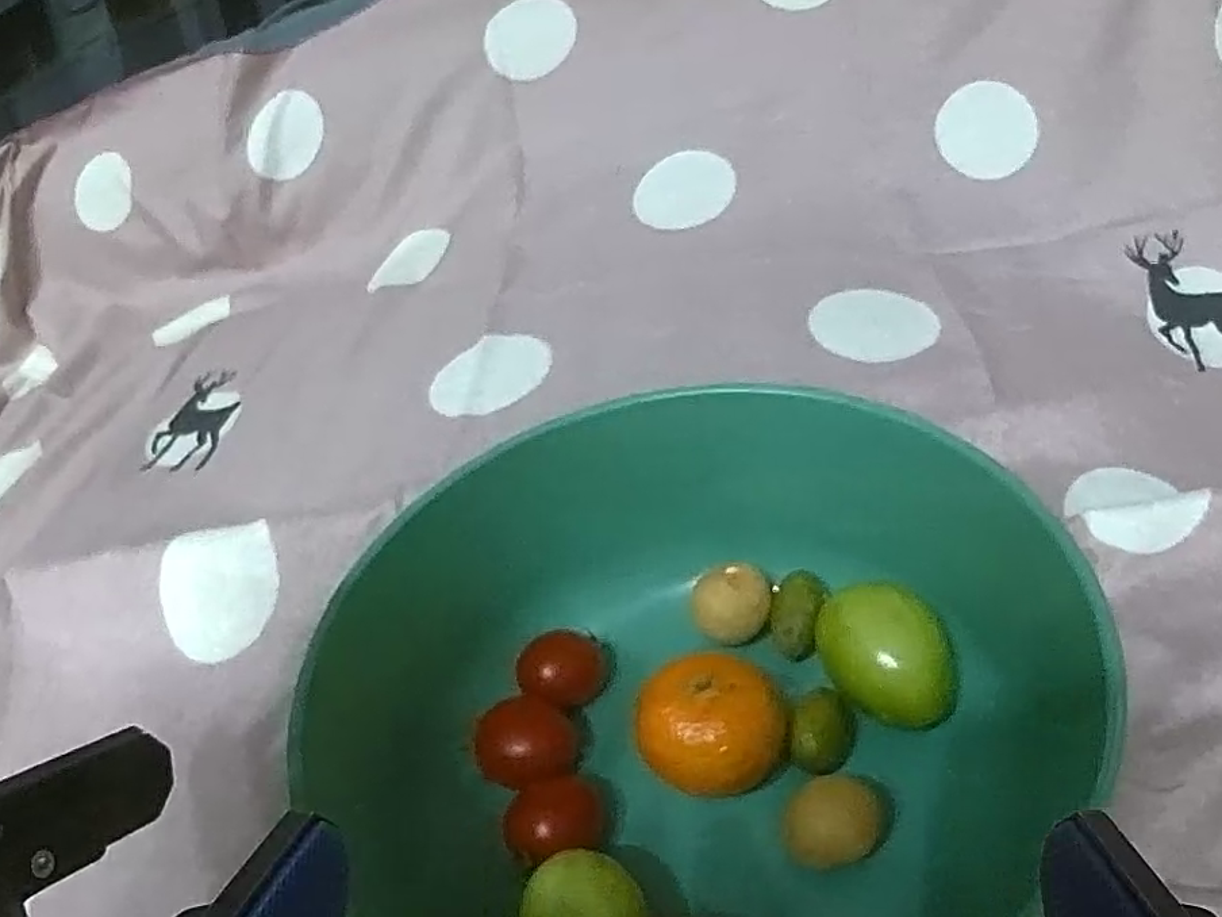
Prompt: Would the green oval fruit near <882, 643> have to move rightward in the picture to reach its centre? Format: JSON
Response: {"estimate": "no"}

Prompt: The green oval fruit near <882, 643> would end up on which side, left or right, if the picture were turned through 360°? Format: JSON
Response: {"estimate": "right"}

